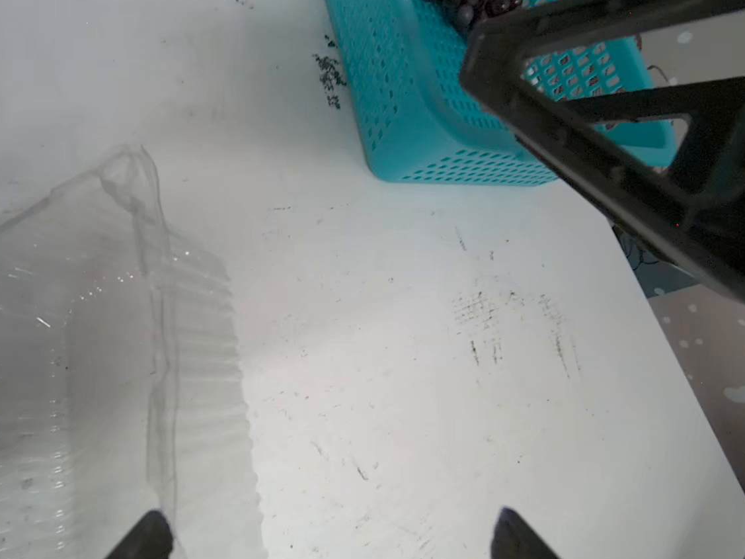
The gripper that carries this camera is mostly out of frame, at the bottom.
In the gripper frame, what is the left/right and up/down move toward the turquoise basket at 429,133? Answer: Go 6.1 cm right and 4.0 cm up.
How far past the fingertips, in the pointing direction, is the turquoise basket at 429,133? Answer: 21.0 cm ahead.
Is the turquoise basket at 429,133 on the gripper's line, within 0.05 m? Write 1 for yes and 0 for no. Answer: 0
